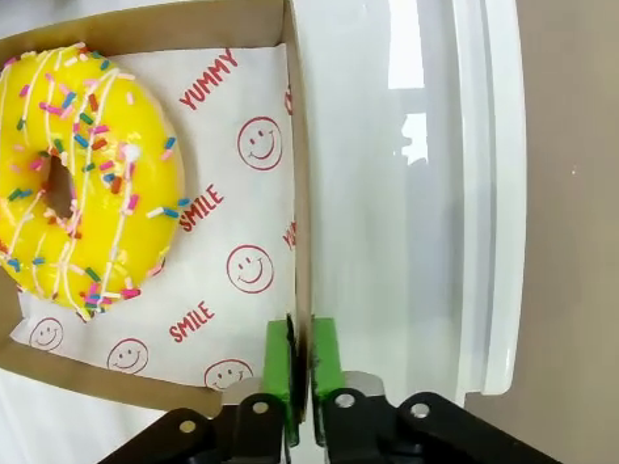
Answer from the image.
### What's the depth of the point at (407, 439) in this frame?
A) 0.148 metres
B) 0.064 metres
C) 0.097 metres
C

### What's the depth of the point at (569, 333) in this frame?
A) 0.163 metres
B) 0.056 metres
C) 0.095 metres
A

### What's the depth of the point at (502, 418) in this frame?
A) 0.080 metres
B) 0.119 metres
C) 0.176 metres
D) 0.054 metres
C

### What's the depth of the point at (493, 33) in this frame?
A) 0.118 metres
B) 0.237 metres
A

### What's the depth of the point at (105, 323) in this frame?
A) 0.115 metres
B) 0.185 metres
B

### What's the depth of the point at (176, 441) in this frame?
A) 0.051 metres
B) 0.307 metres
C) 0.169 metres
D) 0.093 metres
D

